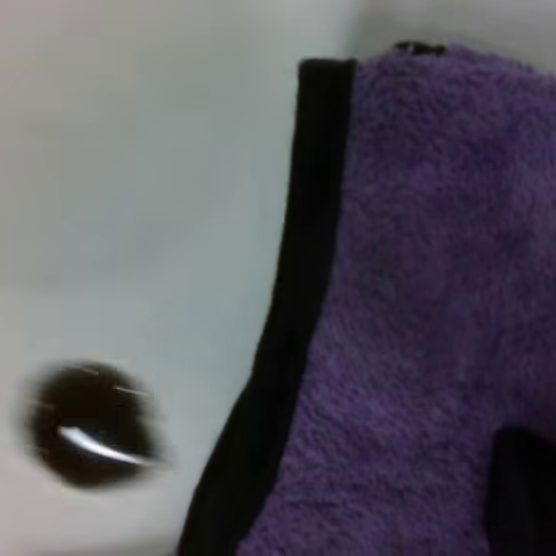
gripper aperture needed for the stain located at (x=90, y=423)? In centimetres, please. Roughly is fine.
About 3cm
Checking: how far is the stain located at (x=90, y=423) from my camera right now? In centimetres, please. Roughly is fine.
About 15cm
